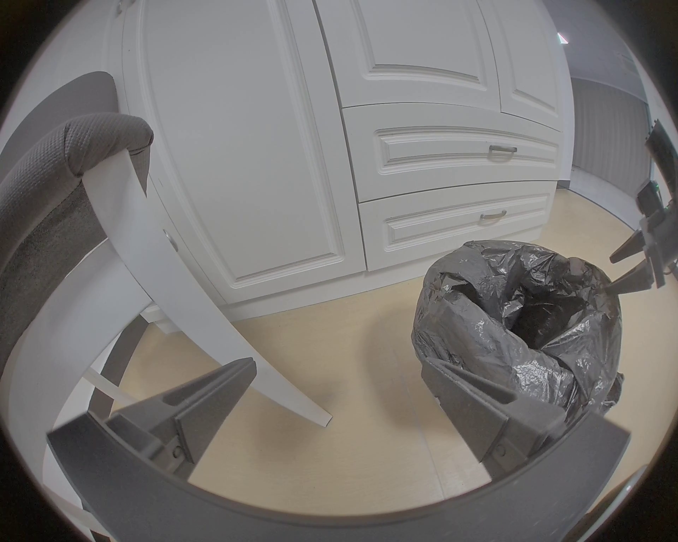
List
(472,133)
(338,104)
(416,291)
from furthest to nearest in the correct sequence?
(416,291) > (472,133) > (338,104)

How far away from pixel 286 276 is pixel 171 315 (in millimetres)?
373

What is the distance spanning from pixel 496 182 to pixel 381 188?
33.8cm

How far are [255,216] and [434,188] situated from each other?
1.283 ft

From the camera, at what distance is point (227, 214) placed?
0.329 meters

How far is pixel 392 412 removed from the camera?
273 millimetres

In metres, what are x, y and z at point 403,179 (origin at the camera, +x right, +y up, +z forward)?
(0.132, 0.189, 0.342)

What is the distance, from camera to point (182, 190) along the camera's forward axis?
27.9cm

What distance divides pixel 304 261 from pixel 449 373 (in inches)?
15.19

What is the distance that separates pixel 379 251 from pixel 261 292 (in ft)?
1.046

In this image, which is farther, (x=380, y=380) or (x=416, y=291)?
(x=416, y=291)

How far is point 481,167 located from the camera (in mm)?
335

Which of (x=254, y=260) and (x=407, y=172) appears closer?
(x=407, y=172)

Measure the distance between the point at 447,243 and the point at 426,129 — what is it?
29.6 centimetres

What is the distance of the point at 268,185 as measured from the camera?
0.313 meters

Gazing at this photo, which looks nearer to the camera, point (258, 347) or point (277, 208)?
point (277, 208)

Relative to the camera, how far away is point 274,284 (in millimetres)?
448

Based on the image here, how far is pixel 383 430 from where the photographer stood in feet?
0.823

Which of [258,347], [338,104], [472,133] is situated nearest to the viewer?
[338,104]

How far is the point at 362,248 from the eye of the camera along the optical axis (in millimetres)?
427

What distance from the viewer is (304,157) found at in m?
0.294

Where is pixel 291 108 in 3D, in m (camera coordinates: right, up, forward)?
(-0.079, 0.275, 0.240)

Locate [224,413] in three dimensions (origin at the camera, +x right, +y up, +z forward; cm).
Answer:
(-5.1, -6.3, 6.0)
